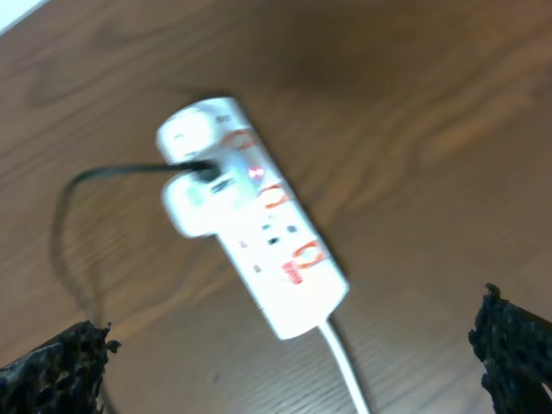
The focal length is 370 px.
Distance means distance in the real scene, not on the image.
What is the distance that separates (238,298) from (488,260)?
200mm

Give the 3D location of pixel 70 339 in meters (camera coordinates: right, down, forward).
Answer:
(-0.045, 0.029, 0.081)

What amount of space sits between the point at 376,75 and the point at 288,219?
5.63 inches

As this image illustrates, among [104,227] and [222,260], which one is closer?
[222,260]

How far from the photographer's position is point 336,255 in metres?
0.306

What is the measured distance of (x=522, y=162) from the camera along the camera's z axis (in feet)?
0.939

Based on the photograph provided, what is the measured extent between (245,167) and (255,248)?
6.5 centimetres

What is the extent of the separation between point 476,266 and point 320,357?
141mm

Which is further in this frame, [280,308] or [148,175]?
[148,175]

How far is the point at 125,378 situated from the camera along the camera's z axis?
329mm

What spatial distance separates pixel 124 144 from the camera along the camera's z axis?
349mm

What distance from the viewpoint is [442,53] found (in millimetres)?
305

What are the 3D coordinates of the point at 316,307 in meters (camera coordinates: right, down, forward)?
(0.030, 0.075, 0.279)

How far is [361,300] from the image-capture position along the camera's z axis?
0.298 meters

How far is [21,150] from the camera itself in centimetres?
37.0

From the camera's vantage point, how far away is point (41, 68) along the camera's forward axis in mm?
374

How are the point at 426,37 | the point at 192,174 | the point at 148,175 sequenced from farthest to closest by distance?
the point at 148,175 → the point at 426,37 → the point at 192,174

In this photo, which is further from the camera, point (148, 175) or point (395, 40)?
point (148, 175)

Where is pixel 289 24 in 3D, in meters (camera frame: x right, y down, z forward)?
(0.012, -0.162, 0.330)

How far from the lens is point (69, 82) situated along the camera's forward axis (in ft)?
1.204

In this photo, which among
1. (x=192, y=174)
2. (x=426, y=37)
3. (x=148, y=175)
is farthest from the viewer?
(x=148, y=175)

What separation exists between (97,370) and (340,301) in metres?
0.234

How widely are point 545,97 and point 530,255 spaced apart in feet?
0.405
